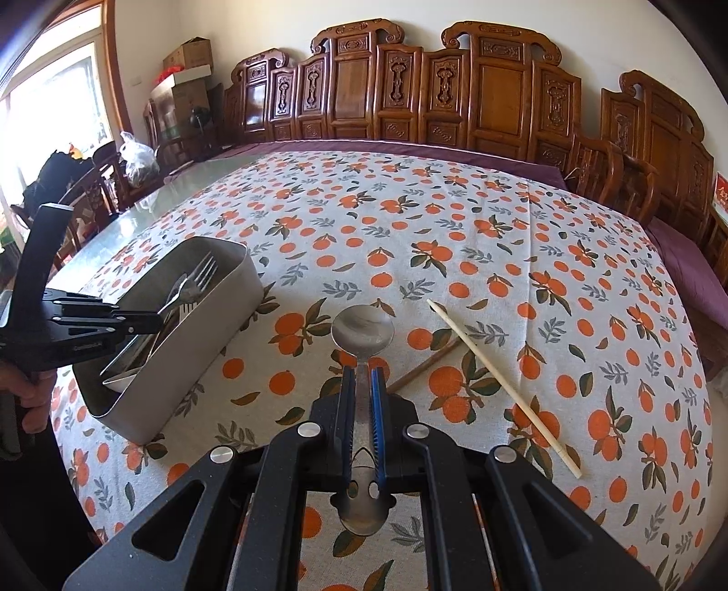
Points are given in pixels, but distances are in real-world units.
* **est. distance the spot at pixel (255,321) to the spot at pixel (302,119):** 149 cm
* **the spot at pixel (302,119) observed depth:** 128 cm
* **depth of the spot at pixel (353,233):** 34 cm
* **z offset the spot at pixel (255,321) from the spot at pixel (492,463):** 19 cm
